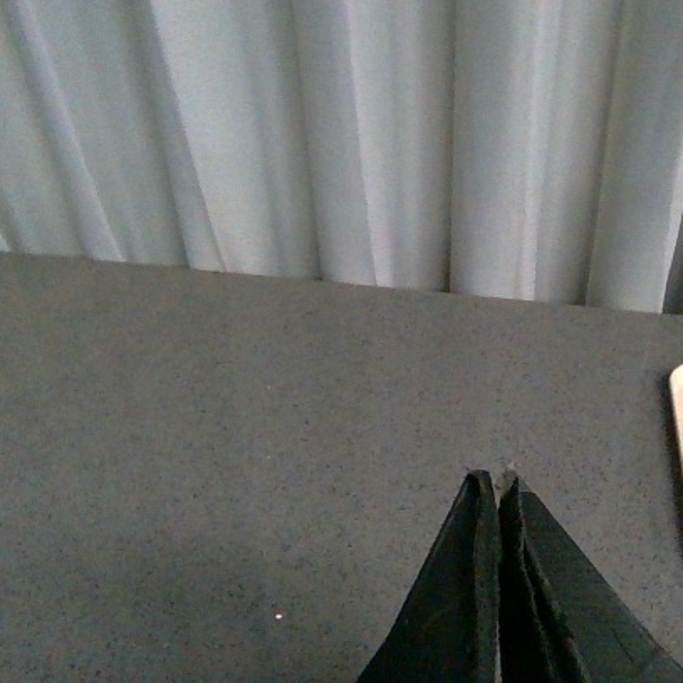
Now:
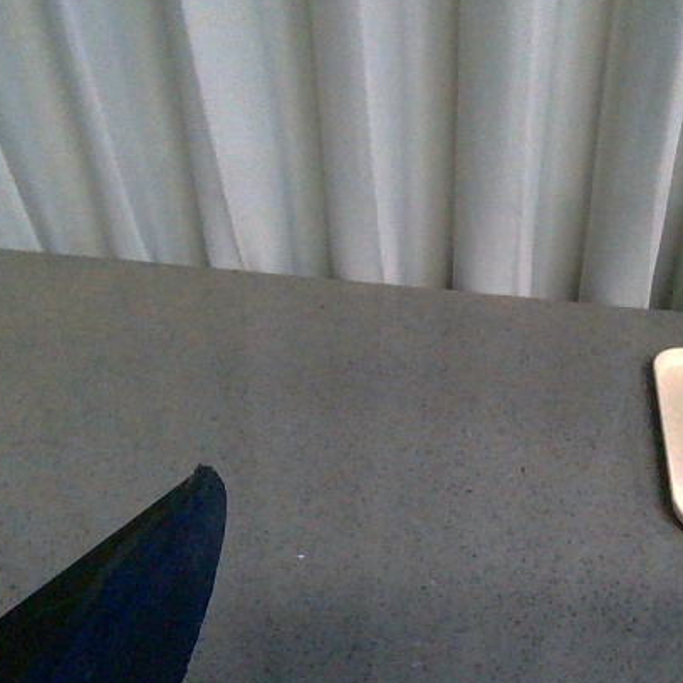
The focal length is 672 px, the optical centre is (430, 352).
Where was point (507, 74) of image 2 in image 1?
[509, 59]
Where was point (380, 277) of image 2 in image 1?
[371, 278]
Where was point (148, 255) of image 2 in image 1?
[122, 255]
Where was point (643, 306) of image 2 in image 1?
[656, 310]
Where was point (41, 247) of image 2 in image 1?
[8, 246]
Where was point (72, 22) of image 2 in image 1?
[27, 3]
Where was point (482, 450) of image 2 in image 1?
hidden
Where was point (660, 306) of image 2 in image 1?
[675, 309]
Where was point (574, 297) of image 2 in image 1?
[581, 301]
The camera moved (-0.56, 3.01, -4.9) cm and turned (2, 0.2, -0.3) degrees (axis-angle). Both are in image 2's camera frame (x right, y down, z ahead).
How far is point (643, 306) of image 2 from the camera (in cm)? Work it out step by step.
In image 1: (656, 310)
Lens distortion: small
Without the rotation = (656, 310) rotated by (-2, -0.2, 0.3) degrees = (653, 335)
Shift in y = 335 − 306 = 29 px
Pixels from centre = 335 − 352 = -17 px
Depth = (focal length × move down − pixels from centre × move ahead) ÷ shift = (672 × 3.01 − (-17) × (-4.9)) ÷ 29 = (2022.72 − 83.3) ÷ 29 = 1939.42 ÷ 29 = 66.9 cm
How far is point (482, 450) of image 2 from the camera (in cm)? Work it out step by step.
In image 1: hidden, so can't triangulate
Depth ≈ 48.0 cm
